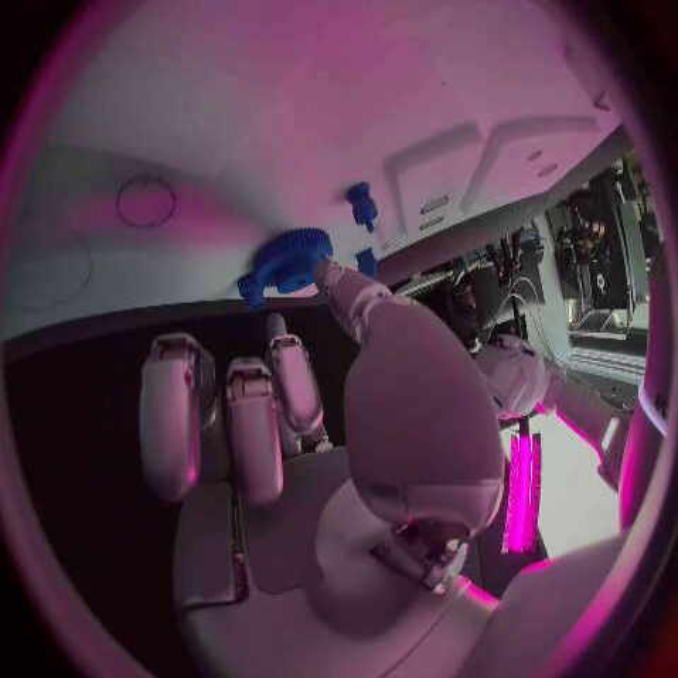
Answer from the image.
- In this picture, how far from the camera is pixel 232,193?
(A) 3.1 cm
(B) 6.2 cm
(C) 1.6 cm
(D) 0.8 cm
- (B) 6.2 cm
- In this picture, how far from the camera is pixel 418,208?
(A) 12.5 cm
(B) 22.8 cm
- (A) 12.5 cm
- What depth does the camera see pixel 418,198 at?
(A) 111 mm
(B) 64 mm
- (A) 111 mm
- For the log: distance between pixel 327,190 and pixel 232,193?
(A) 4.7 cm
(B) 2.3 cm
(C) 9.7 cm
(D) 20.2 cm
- (A) 4.7 cm
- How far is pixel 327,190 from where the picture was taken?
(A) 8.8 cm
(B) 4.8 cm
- (A) 8.8 cm
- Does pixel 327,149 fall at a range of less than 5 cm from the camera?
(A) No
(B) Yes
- (A) No
